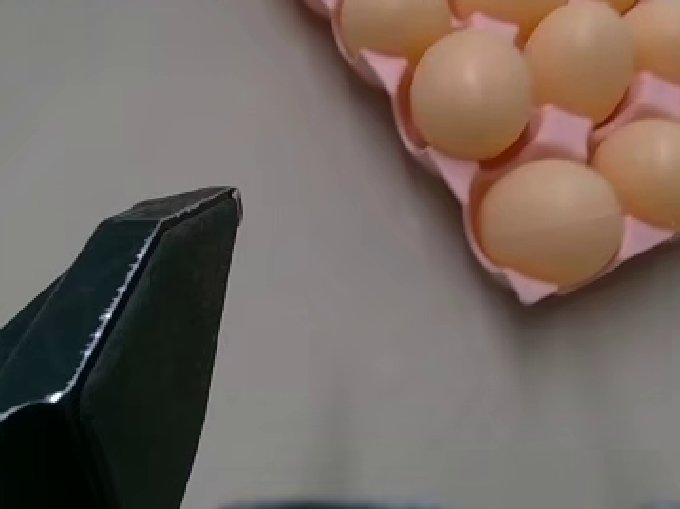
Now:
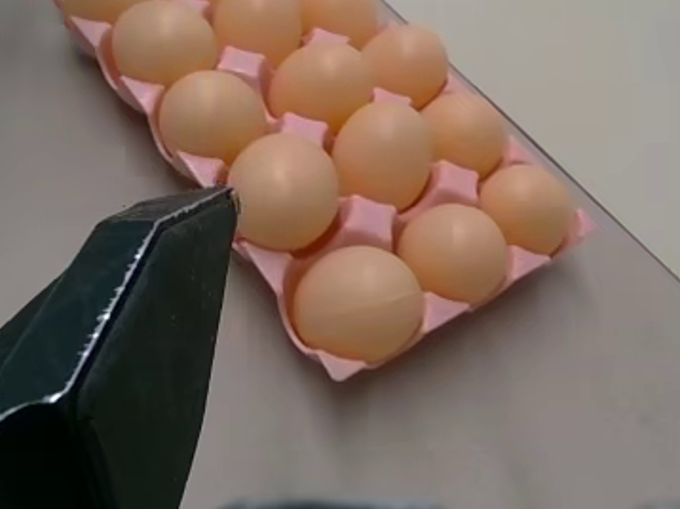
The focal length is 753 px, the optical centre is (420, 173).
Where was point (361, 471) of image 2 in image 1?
[544, 401]
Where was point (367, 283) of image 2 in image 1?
[562, 200]
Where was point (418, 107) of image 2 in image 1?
[620, 10]
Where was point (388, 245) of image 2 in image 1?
[584, 161]
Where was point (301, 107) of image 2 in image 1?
[489, 7]
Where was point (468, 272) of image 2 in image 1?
[672, 196]
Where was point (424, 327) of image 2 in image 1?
[622, 254]
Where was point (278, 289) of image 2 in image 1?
[464, 200]
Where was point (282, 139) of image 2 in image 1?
[472, 38]
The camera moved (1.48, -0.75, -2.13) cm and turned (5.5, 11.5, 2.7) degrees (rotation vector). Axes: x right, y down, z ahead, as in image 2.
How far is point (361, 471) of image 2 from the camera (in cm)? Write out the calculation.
Same point in image 1: (544, 401)
Lens distortion: small
Without the rotation = (544, 401) rotated by (-5.5, -11.5, -2.7) degrees = (406, 476)
Parallax in x = 406 − 361 = 45 px
Pixels from centre = 406 − 420 = -14 px
Depth = (focal length × move right − pixels from centre × move ahead) ÷ parallax = (753 × 1.48 − (-14) × (-2.13)) ÷ 45 = (1114.44 − 29.82) ÷ 45 = 1084.62 ÷ 45 = 24.1 cm
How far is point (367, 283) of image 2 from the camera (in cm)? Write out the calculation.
Same point in image 1: (562, 200)
Lens distortion: small
Without the rotation = (562, 200) rotated by (-5.5, -11.5, -2.7) degrees = (412, 269)
Parallax in x = 412 − 367 = 45 px
Pixels from centre = 412 − 420 = -8 px
Depth = (focal length × move right − pixels from centre × move ahead) ÷ parallax = (753 × 1.48 − (-8) × (-2.13)) ÷ 45 = (1114.44 − 17.04) ÷ 45 = 1097.4 ÷ 45 = 24.4 cm
